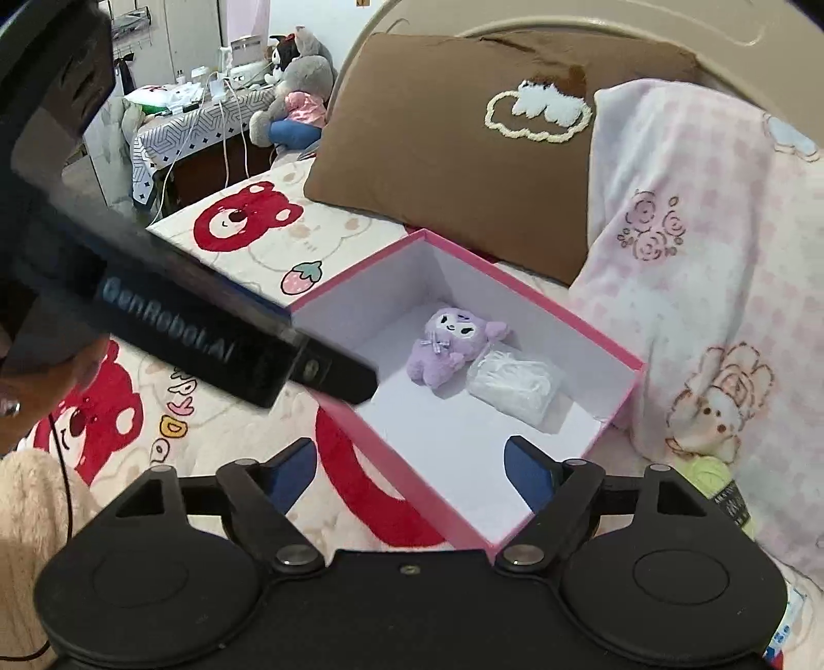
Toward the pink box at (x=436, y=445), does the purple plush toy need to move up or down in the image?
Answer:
down
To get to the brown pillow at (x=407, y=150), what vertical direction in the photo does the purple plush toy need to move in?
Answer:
up
